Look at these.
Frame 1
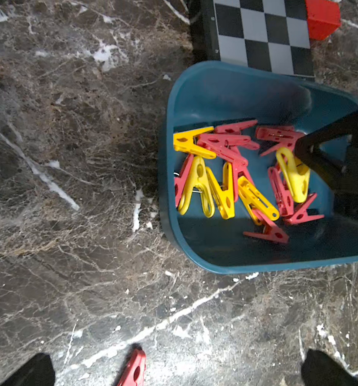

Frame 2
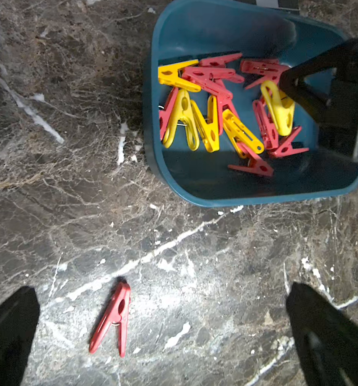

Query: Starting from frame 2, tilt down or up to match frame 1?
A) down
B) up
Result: B
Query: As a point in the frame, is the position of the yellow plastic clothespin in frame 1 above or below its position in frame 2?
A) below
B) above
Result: A
